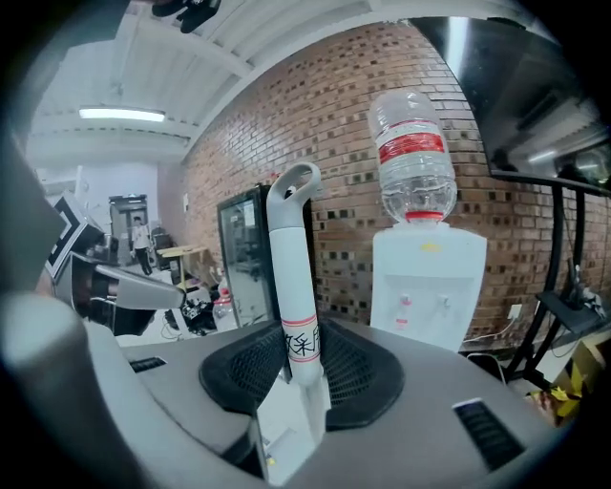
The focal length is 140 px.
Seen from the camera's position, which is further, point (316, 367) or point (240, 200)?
point (240, 200)

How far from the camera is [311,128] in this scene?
31.92 inches

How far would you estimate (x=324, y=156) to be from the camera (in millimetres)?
806

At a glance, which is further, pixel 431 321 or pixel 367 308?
pixel 367 308

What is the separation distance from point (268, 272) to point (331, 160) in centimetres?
71.4

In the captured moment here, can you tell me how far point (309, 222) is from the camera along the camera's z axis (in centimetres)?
86.9

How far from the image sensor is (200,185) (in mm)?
1737

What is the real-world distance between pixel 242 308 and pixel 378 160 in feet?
3.175

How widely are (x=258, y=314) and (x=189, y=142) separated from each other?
10.455 feet

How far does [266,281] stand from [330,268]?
1.479 feet

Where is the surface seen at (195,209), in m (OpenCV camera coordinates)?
(-1.772, -0.509, 1.941)

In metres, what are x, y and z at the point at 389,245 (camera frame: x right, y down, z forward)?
(0.219, 0.011, 0.346)

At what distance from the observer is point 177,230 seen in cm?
278.1

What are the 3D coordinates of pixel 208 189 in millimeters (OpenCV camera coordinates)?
(-1278, -680, 1617)

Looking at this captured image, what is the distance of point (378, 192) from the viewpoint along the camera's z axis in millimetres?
688

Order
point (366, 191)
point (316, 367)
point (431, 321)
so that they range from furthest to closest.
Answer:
point (366, 191), point (431, 321), point (316, 367)

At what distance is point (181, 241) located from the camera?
263.6 centimetres

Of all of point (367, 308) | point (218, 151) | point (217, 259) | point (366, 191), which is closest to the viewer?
point (366, 191)

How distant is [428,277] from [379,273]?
0.129 meters

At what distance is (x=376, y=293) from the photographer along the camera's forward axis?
1.252 feet

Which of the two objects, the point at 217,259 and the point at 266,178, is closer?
the point at 266,178

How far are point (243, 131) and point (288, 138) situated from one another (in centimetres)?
63.0

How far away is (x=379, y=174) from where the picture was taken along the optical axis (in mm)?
448
